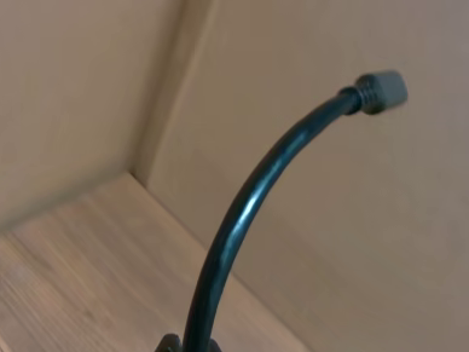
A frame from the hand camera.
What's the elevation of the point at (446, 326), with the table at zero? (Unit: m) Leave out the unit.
0.231
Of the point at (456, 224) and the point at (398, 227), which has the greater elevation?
point at (456, 224)
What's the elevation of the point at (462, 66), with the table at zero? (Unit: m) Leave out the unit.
0.486
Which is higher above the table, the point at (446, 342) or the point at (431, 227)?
point at (431, 227)
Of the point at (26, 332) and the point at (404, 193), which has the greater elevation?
point at (404, 193)
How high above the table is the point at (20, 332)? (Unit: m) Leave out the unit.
0.000
